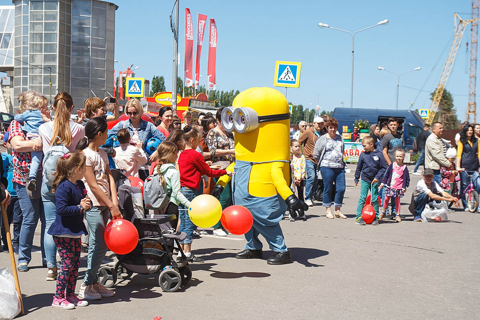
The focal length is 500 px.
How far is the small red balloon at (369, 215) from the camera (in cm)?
937.5
